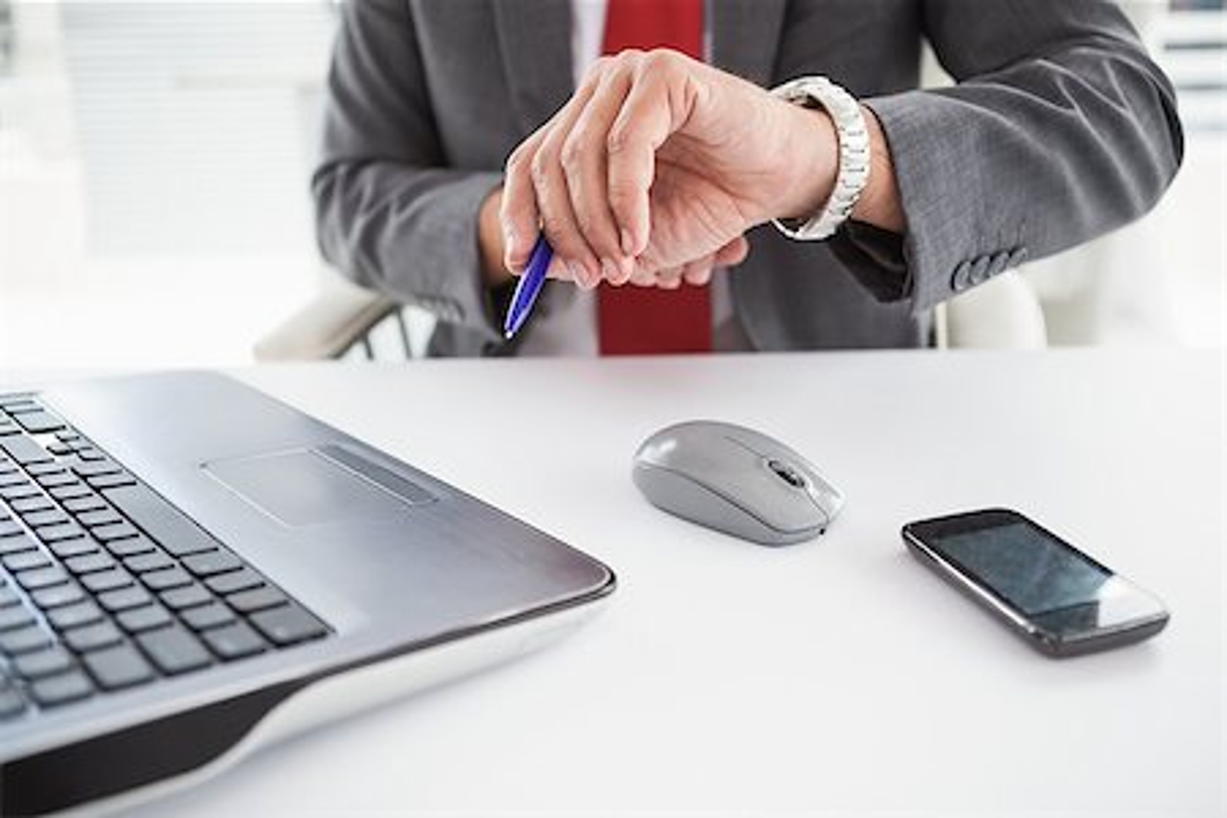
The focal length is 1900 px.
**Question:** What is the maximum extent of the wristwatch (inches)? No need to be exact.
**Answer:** Roughly 3 in.

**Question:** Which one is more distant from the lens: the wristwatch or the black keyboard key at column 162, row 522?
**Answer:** The wristwatch is more distant.

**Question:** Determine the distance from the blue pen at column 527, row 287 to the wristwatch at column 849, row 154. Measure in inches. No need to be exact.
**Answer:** Approximately 7 in.

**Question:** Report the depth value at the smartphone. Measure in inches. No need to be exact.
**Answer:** The smartphone sits about 28 in away.

